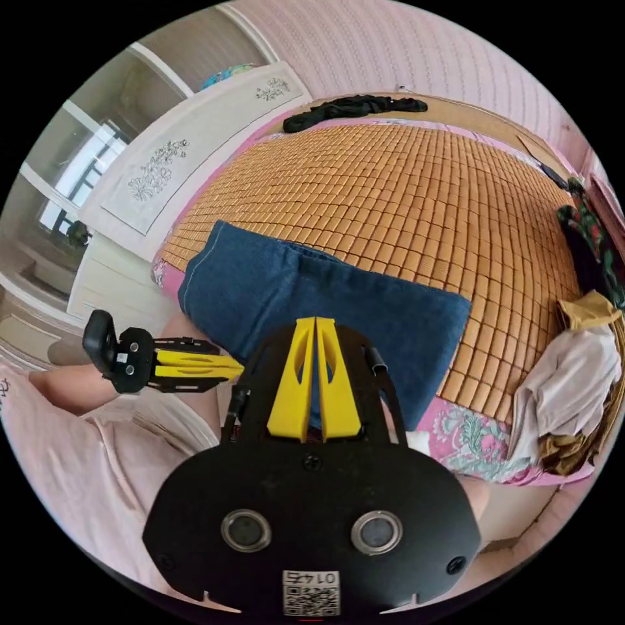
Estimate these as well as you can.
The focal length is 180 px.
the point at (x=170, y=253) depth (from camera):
0.620 metres
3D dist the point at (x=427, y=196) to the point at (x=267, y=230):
0.360 metres
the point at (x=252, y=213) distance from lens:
0.440 metres
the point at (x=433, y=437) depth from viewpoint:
0.183 metres
